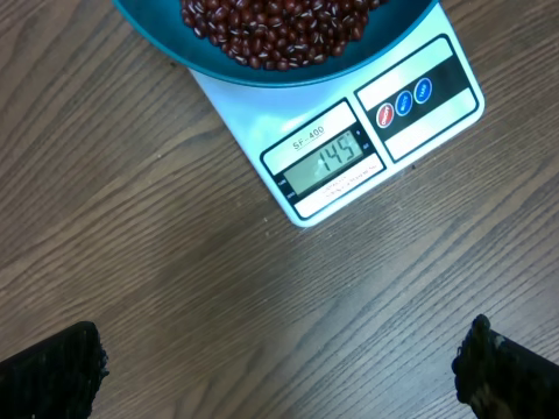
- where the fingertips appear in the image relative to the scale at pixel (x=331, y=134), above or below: below
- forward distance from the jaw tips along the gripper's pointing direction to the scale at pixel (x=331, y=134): 6.9 in
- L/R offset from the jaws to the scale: right: 1.1 in
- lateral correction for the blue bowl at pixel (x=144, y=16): left: 2.6 in
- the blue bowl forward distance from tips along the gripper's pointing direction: 4.9 in
